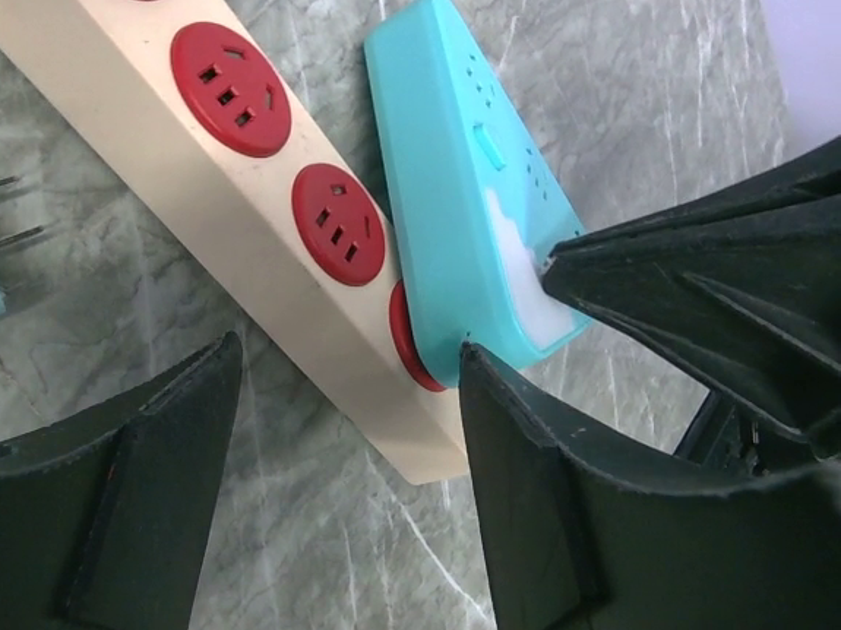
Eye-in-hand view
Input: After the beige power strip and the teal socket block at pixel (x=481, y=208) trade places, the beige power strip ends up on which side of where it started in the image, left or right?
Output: right
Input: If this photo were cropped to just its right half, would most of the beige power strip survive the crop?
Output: no
